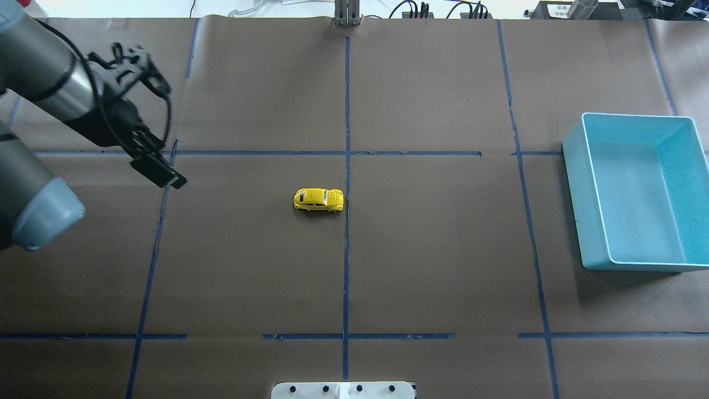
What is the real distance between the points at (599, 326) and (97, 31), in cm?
137.6
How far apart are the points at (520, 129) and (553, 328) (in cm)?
45.0
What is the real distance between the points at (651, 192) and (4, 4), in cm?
112.5
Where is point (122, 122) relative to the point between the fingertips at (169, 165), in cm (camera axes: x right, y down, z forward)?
0.2, -4.4, -13.3
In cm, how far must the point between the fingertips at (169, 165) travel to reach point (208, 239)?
23.5
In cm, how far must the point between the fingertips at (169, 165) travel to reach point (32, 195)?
23.8
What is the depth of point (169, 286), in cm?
78.9
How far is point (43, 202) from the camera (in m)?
0.413
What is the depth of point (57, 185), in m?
0.432
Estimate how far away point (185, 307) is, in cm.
77.0
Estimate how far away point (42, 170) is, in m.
0.426
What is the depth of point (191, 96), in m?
0.946
